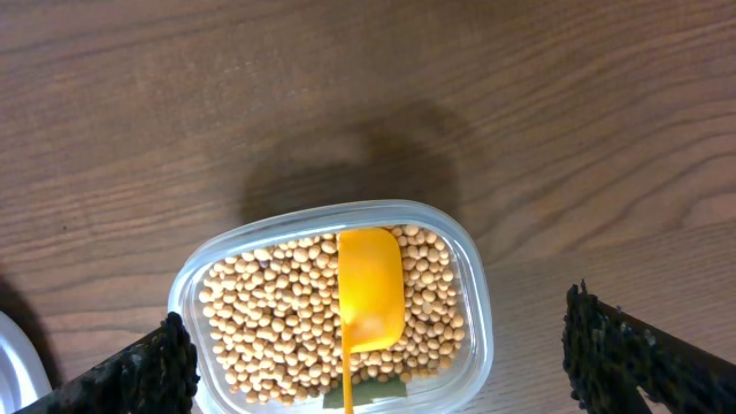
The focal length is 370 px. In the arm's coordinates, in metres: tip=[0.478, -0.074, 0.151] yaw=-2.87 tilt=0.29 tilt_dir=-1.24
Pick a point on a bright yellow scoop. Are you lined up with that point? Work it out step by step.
Bright yellow scoop: at (369, 262)
Where the gripper would land: (368, 247)
Offset right in the picture: about 0.001 m
Offset up in the picture: about -0.008 m
Picture right, in the arm's axes = (cos(yaw), sin(yaw)) = (cos(-2.87), sin(-2.87)) = (-0.963, -0.268)
Picture up, in the arm's axes = (-sin(yaw), cos(yaw)) = (0.268, -0.963)
Move = offset right * picture right + offset up * picture up = 0.001 * (-0.963, -0.268) + (-0.008) * (0.268, -0.963) = (-0.003, 0.007) m
New position = tip + move = (0.478, -0.074) + (-0.003, 0.007) = (0.475, -0.067) m
Length of the move = sqrt((-0.003)^2 + 0.007^2) = 0.008 m
Lined up (within 0.02 m)? 0.008 < 0.02, so yes
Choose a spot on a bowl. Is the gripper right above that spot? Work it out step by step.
Bowl: at (438, 395)
Where the gripper would land: (368, 247)
Offset right in the picture: about 0.038 m
Offset up in the picture: about -0.082 m
Picture right, in the arm's axes = (cos(yaw), sin(yaw)) = (cos(-2.87), sin(-2.87)) = (-0.963, -0.268)
Picture up, in the arm's axes = (-sin(yaw), cos(yaw)) = (0.268, -0.963)
Move = offset right * picture right + offset up * picture up = 0.038 * (-0.963, -0.268) + (-0.082) * (0.268, -0.963) = (-0.059, 0.069) m
New position = tip + move = (0.478, -0.074) + (-0.059, 0.069) = (0.419, -0.005) m
Length of the move = sqrt((-0.059)^2 + 0.069^2) = 0.091 m
Lined up (within 0.02 m)? 0.091 >= 0.02, so no
